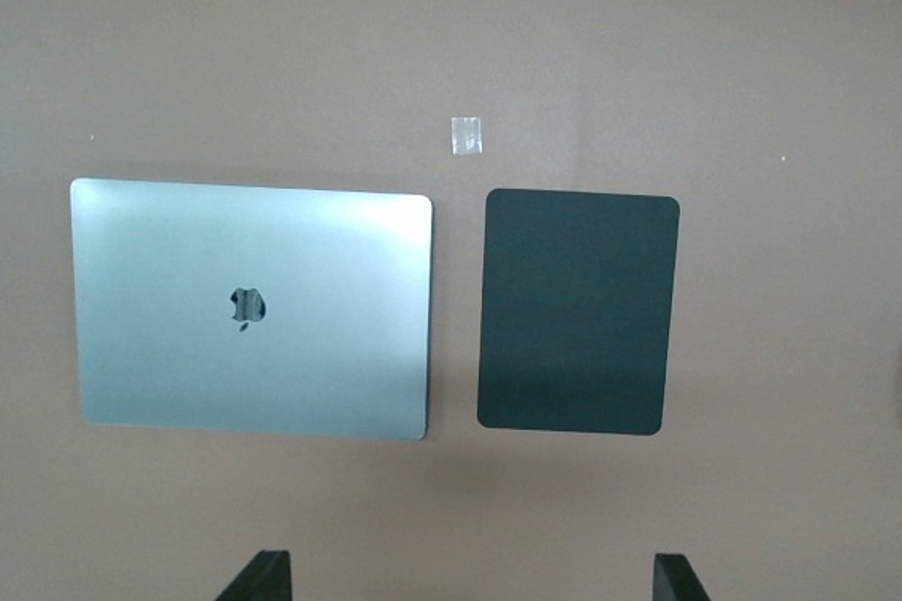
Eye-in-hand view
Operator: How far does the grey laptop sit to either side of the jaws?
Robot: Roughly 221 mm left.
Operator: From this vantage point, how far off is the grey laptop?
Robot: Estimated at 523 mm.
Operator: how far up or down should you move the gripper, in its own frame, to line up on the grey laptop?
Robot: Nudge it 53 mm up.
